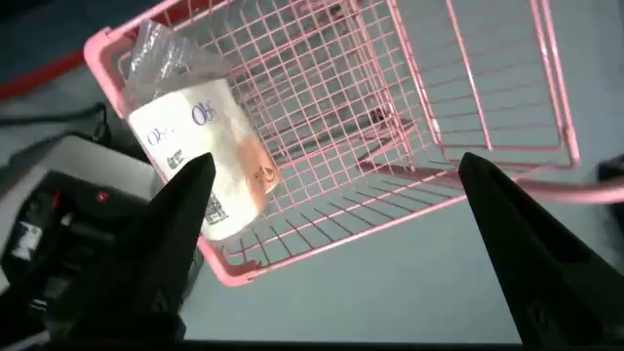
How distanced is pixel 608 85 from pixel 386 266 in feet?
3.739

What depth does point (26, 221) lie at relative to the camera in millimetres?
798

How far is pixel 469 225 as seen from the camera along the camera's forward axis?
117.7 cm

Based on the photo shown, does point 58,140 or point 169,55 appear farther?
point 58,140

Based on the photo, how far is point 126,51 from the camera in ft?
1.172

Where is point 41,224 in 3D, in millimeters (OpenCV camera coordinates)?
(-669, 121, 803)

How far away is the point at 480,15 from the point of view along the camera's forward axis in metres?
1.119

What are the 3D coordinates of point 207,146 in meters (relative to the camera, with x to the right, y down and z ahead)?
(-0.103, -0.030, 0.328)

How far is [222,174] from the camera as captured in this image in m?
0.335

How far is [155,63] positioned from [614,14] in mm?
1614

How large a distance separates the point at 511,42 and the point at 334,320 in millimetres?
1198

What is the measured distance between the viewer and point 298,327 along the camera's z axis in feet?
3.853

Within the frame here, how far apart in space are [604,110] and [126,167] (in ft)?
5.686

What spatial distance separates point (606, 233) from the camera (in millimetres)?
1371

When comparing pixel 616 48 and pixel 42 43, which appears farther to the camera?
pixel 616 48

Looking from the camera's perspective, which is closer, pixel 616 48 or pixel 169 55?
pixel 169 55

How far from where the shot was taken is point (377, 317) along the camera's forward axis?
1.221 meters

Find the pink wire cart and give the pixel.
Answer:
[94,47]
